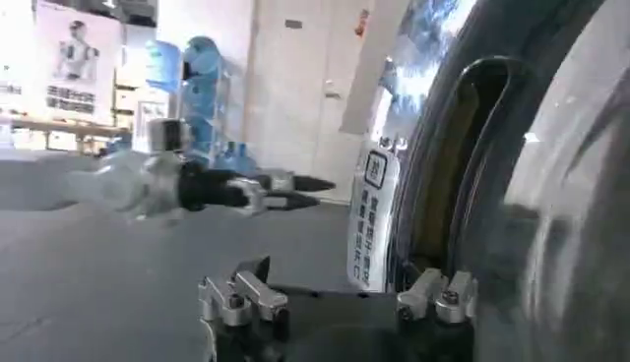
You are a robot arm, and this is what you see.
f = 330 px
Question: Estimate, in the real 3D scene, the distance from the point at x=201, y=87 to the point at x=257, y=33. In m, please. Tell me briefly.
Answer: About 0.88 m, straight-line.

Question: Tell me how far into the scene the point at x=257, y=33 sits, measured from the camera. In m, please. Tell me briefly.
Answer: Somewhere near 3.47 m.

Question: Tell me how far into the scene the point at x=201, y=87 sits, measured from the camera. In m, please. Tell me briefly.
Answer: Looks like 3.16 m.

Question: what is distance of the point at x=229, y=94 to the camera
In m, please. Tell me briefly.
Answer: I'd estimate 3.48 m.

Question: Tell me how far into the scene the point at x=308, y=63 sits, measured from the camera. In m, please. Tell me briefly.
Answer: Somewhere near 3.54 m.

